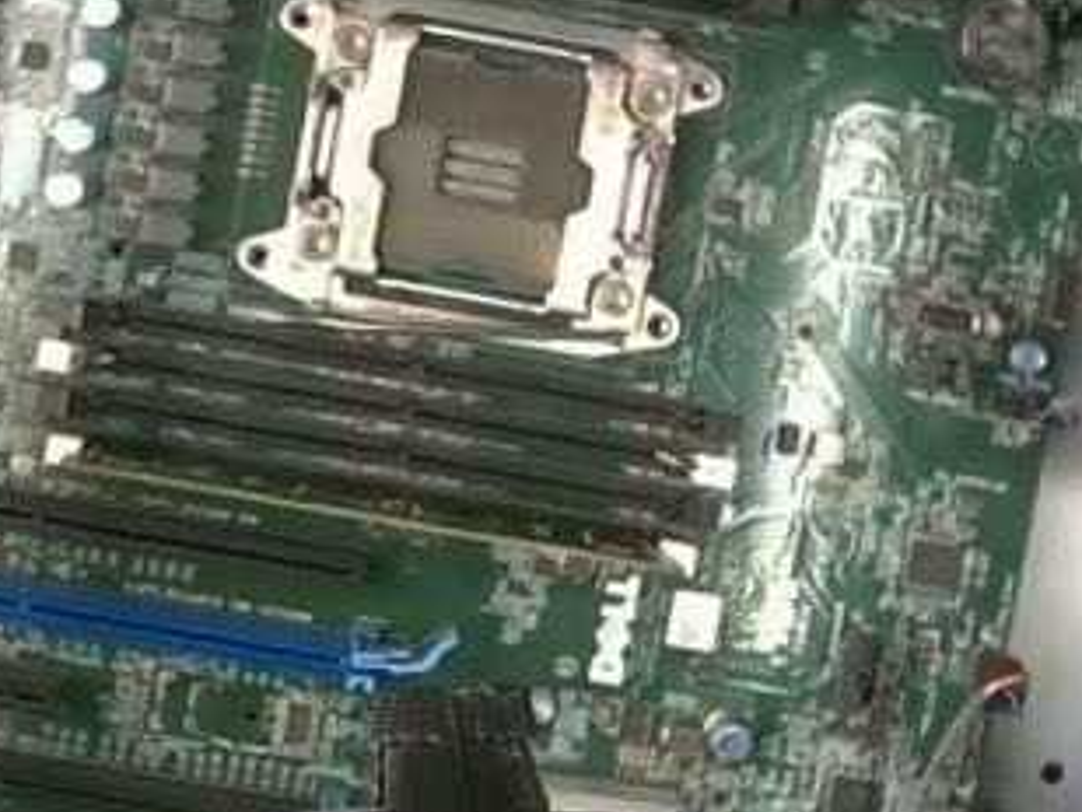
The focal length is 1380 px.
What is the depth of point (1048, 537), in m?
0.339
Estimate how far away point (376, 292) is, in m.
0.319
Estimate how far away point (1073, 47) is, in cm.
32.2
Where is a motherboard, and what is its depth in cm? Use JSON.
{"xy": [362, 236], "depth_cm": 31.5}
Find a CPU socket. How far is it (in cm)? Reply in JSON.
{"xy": [481, 180], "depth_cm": 31.8}
